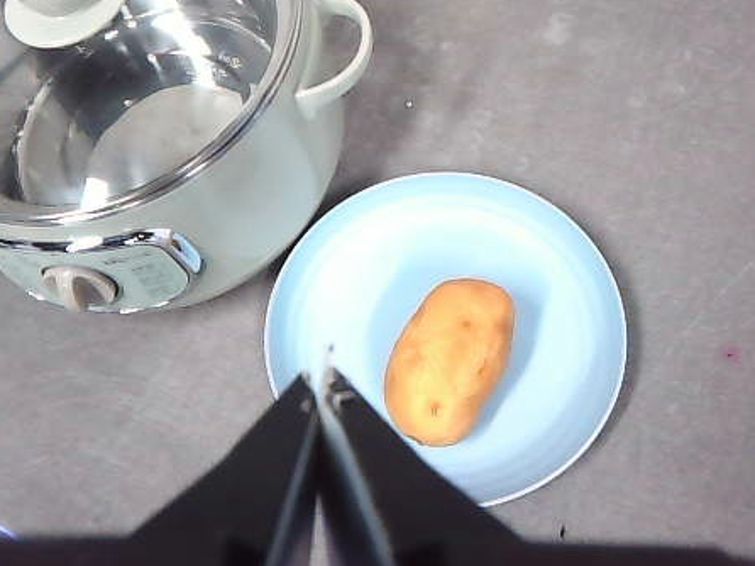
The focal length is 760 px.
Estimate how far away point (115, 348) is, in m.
0.492
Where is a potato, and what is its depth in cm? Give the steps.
Location: (449, 360)
Edges: (403, 332), (495, 386)
Apparent span = sqrt((495 - 403)**2 + (386 - 332)**2) = 107 px
Actual span ~ 5.4 cm
Distance = focal length * actual span / apparent span = 760 * 5.4 / 107 = 38.4 cm
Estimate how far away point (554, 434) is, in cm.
41.0
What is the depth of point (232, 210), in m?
0.412
